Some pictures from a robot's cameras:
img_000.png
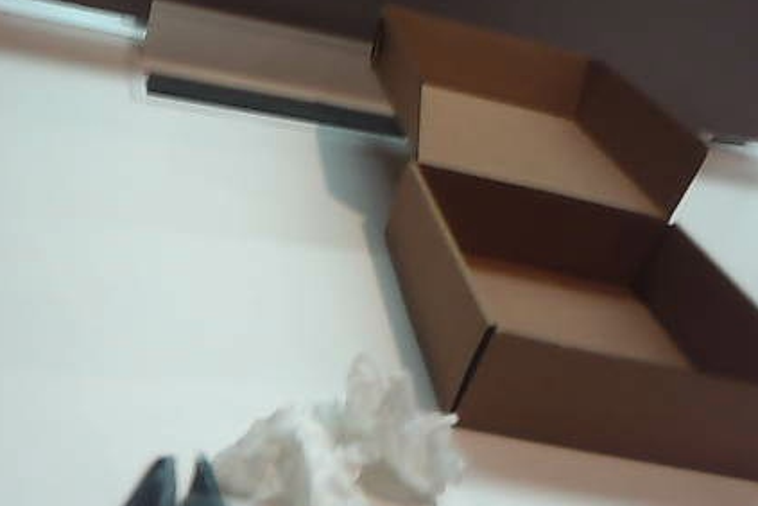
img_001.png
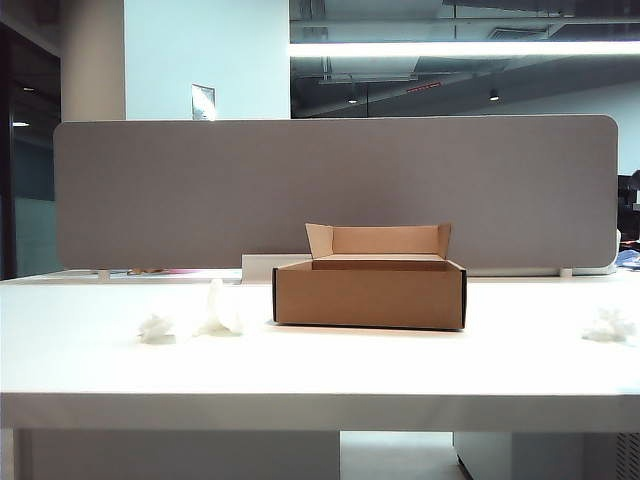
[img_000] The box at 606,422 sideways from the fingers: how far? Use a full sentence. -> The side offset from the fingertips to the box at 606,422 works out to 18.5 cm to the right.
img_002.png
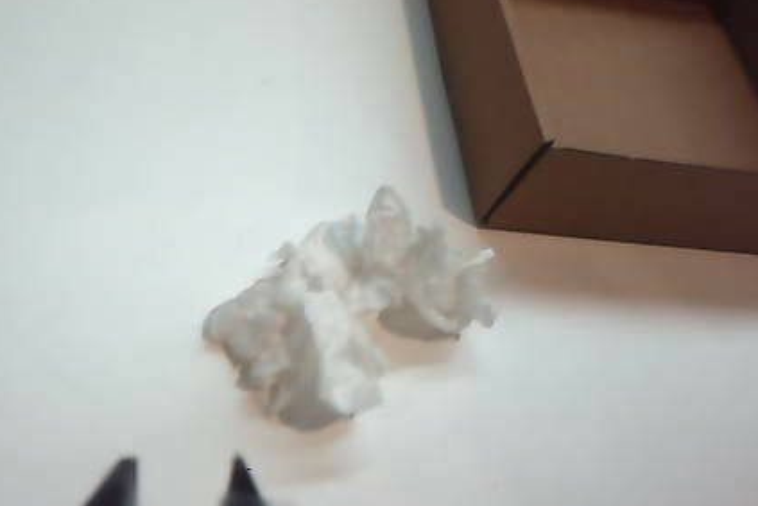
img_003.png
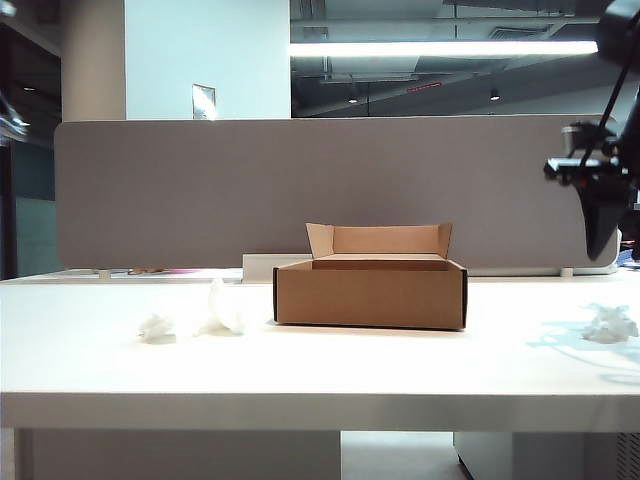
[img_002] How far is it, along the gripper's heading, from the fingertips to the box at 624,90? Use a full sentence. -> The forward offset of the box at 624,90 from the gripper's fingertips along the gripper's pointing direction is 34.7 cm.
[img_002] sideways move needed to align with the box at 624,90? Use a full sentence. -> Relative to the jaws, the side-to-side position of the box at 624,90 is 20.3 cm to the right.
